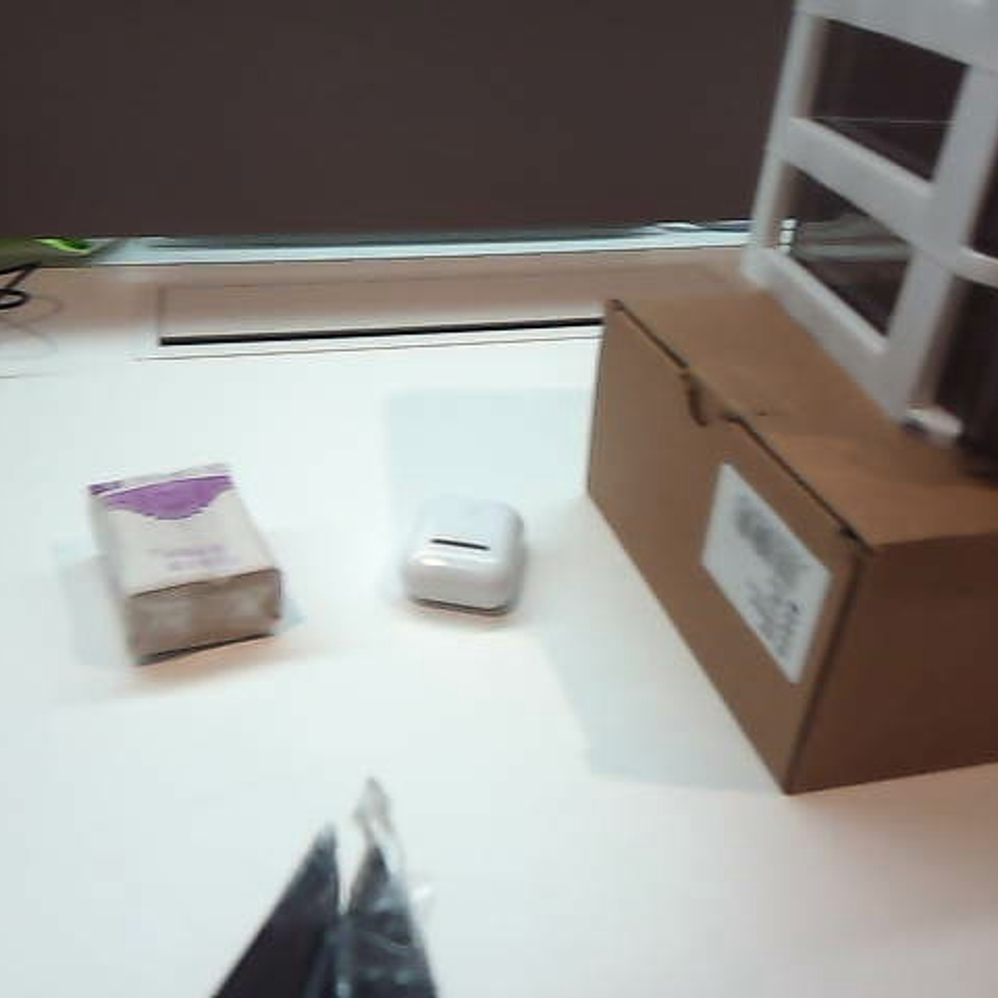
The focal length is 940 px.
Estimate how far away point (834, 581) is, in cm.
24.4
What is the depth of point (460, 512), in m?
0.354
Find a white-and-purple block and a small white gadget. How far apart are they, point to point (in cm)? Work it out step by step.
White-and-purple block: pixel (179, 558), depth ≈ 31.9 cm
Small white gadget: pixel (464, 554), depth ≈ 33.4 cm
Difference in the image plane ≈ 9.7 cm
Depth difference = 33.4 - 31.9 = 1.5 cm
Distance = √(difference in the image plane² + depth difference²) = √(9.7² + 1.5²) = 9.8 cm
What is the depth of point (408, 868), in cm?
25.4
